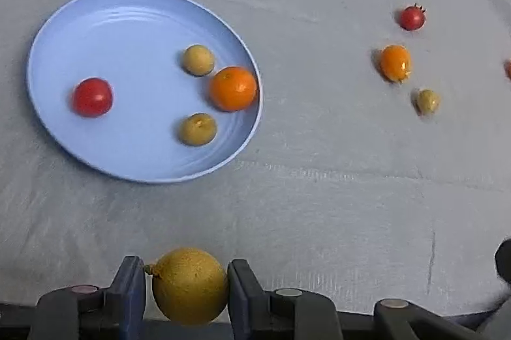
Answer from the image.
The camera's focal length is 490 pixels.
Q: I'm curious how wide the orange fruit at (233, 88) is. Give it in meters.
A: Roughly 0.04 m.
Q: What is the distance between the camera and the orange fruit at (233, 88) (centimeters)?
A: The camera is 39 cm from the orange fruit at (233, 88).
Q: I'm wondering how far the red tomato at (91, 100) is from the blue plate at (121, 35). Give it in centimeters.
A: That's roughly 9 cm.
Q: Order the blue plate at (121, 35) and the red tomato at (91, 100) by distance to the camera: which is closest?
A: The red tomato is closer to the camera.
